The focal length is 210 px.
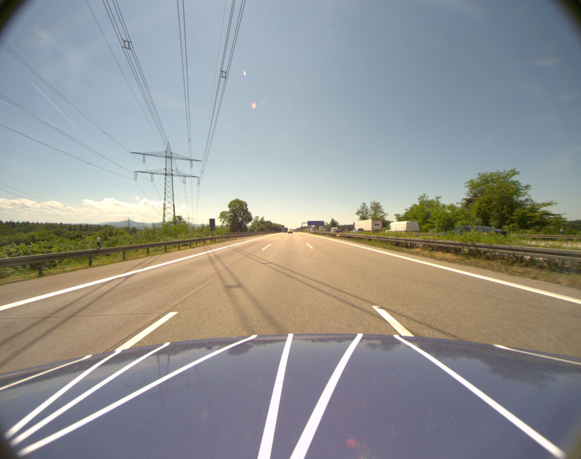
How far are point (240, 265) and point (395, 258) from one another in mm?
7889

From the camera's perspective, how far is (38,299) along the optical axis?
209 inches

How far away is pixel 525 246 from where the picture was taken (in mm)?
6754

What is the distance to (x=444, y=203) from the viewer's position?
45972 millimetres

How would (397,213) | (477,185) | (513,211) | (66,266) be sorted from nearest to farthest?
(66,266), (513,211), (477,185), (397,213)

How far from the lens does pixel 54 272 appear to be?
9.06m

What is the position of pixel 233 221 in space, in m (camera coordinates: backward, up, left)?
(-77.18, 2.83, 21.59)

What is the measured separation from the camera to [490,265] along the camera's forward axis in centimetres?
774

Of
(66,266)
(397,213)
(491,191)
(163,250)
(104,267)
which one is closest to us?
(104,267)

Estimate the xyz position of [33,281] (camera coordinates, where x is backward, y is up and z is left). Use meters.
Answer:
(-7.56, -1.93, 9.51)

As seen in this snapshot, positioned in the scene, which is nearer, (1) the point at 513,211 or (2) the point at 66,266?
(2) the point at 66,266

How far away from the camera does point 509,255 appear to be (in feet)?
23.4

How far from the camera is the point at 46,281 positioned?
7.26 meters

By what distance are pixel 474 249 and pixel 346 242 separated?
13763 millimetres

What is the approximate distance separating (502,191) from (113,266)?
43.6 meters

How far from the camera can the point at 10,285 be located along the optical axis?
23.0 feet

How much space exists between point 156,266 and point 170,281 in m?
3.90

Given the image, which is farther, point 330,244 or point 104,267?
point 330,244

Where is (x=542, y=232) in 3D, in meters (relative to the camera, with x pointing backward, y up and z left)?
(-10.81, -0.16, -13.25)

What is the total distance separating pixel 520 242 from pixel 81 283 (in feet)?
50.7

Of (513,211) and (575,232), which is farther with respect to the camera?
(513,211)

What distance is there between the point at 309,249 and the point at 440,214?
3644 centimetres

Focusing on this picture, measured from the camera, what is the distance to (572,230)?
22.2 m
